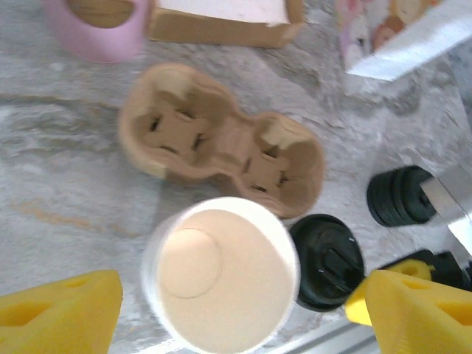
### If this photo were flipped horizontally, would the black lid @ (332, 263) appear on the left or right side of the gripper?
left

### If you swept your gaze across the photo from one side edge to the other, which edge, right or left, should you start from to reach the black lid as late as possible?
left

